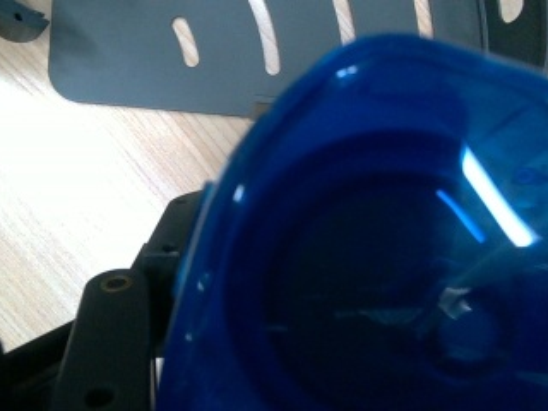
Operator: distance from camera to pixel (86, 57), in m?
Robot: 0.177 m
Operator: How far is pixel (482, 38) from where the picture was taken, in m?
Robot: 0.198 m
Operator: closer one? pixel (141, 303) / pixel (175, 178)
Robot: pixel (141, 303)
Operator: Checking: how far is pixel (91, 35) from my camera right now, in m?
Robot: 0.176 m
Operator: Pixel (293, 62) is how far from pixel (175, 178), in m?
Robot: 0.084 m
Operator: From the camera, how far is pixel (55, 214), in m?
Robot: 0.181 m
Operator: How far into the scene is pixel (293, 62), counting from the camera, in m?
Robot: 0.189 m
